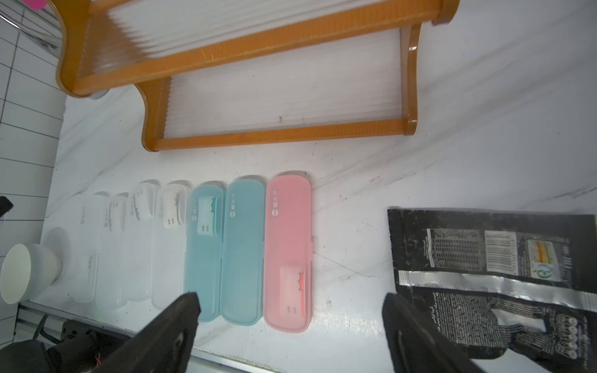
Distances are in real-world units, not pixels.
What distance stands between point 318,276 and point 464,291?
179 mm

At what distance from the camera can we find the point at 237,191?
36.7 cm

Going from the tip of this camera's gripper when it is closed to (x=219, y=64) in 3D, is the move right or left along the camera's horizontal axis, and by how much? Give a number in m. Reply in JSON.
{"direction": "left", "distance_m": 0.084}

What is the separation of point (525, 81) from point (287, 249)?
0.385 meters

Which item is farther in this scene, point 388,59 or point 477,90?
point 388,59

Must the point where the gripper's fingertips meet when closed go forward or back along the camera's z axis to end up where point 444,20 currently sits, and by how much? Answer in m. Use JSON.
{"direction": "forward", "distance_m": 0.077}

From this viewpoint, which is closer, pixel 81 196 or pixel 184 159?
pixel 184 159

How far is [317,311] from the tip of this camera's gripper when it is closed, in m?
0.250

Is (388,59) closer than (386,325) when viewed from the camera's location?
No

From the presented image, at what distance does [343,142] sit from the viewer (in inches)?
13.23

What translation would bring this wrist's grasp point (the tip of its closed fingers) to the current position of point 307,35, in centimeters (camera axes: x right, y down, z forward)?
(1.4, -18.8, 10.7)

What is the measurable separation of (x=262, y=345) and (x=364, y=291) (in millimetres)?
179

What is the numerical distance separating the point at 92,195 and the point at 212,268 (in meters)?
0.390

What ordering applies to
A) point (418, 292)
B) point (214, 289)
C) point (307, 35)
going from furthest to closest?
1. point (214, 289)
2. point (418, 292)
3. point (307, 35)

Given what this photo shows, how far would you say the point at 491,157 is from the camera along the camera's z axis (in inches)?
10.69

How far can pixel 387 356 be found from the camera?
27.6 centimetres

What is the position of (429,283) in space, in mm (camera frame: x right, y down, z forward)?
(171, 113, 259)

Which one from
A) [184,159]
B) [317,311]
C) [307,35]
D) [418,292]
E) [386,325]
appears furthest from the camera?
[184,159]

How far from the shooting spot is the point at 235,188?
14.50 inches

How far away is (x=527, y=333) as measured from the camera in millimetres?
218

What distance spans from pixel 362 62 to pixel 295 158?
0.180 m

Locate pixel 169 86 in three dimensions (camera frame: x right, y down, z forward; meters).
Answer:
(-0.279, -0.212, 0.475)

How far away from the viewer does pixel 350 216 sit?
0.316 m

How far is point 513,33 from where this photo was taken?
280 millimetres

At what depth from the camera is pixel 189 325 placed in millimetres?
88

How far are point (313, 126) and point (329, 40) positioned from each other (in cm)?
13.9

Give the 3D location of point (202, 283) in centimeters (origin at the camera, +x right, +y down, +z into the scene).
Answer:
(-15.3, 15.3, 35.7)
